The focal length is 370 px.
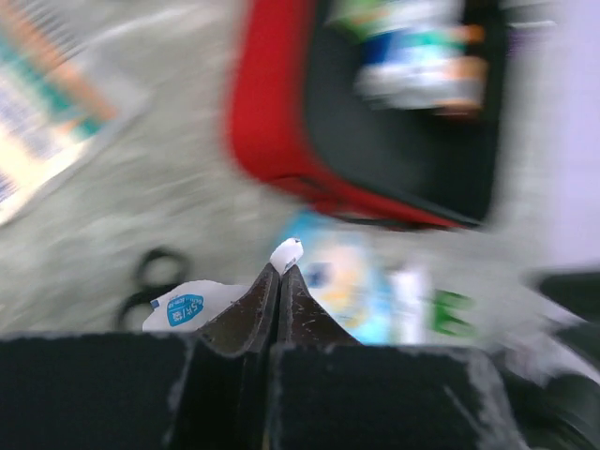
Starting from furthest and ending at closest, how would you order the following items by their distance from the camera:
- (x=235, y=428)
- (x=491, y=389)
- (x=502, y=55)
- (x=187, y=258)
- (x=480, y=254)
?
(x=480, y=254) → (x=502, y=55) → (x=187, y=258) → (x=235, y=428) → (x=491, y=389)

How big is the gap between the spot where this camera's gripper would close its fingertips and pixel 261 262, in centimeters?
14.2

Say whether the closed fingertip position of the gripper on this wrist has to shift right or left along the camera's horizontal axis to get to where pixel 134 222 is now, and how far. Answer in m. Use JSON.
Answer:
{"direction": "left", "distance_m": 0.098}

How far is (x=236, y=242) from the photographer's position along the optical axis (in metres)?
0.275

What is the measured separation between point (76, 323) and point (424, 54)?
345mm

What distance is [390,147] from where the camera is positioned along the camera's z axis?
0.369m

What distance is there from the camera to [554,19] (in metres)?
0.629

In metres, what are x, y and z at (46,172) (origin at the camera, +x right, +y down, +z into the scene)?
(-0.137, -0.030, 0.197)

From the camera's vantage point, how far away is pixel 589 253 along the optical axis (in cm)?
61.9

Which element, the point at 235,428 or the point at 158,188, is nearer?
the point at 235,428

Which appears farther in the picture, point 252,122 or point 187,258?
point 187,258

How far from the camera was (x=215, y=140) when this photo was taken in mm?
262

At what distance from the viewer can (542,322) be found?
25.38 inches

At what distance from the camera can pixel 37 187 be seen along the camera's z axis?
0.195m

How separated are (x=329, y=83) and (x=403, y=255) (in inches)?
7.66

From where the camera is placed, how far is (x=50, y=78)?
19.8cm

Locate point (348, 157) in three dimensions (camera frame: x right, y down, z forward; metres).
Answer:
(0.045, -0.064, 0.335)

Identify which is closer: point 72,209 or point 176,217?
point 72,209

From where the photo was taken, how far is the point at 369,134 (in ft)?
1.149

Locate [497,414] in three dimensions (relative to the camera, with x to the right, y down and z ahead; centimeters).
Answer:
(1.6, 1.6, 3.0)

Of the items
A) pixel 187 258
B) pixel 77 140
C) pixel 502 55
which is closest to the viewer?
pixel 77 140

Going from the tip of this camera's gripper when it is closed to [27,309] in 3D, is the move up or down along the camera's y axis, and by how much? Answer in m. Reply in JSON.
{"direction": "down", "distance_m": 0.028}

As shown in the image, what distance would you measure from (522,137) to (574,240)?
21.9cm

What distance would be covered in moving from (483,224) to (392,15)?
204 mm

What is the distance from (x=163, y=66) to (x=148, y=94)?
0.072ft

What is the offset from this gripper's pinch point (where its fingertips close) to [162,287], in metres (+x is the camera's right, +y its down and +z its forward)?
(-0.084, 0.022, 0.092)

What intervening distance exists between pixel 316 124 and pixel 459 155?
0.545 ft
